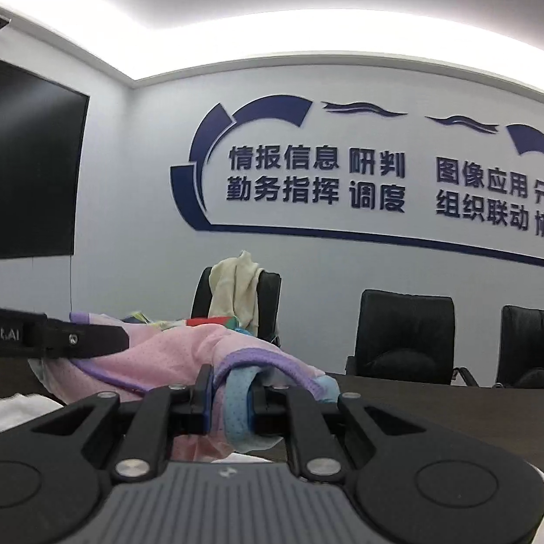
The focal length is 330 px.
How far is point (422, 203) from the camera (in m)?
2.040
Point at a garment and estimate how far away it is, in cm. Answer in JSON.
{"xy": [233, 278], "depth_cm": 177.7}
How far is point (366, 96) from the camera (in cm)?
205.0
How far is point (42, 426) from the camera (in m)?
0.067
